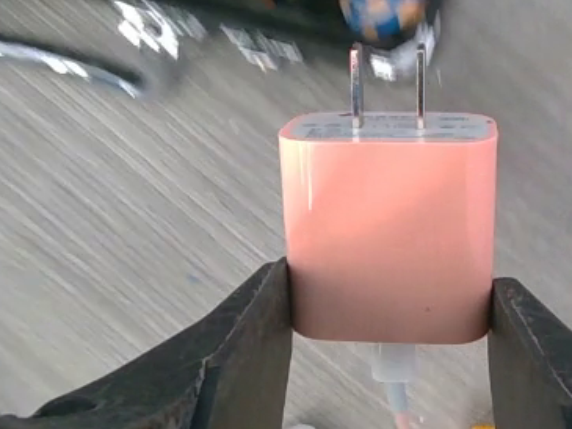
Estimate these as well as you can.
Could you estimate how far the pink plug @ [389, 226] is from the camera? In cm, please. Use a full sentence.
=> Relative to the camera, the pink plug @ [389, 226] sits at a depth of 12.7 cm.
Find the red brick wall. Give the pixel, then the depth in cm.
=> I can't see the red brick wall here.
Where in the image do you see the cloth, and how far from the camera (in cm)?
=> I can't tell, because I don't see any cloth.
